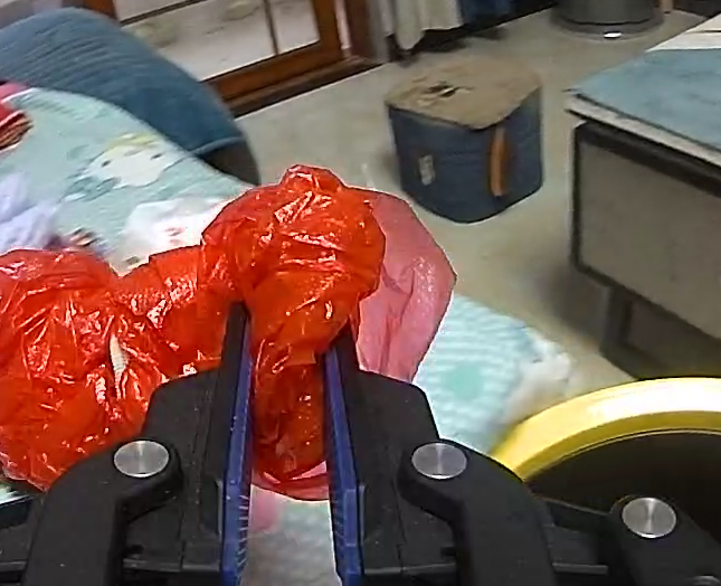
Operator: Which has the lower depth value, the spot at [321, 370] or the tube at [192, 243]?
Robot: This photo doesn't show any tube.
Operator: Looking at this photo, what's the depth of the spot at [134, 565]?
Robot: 0.07 m
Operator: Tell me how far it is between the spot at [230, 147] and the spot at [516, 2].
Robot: 1.71 m
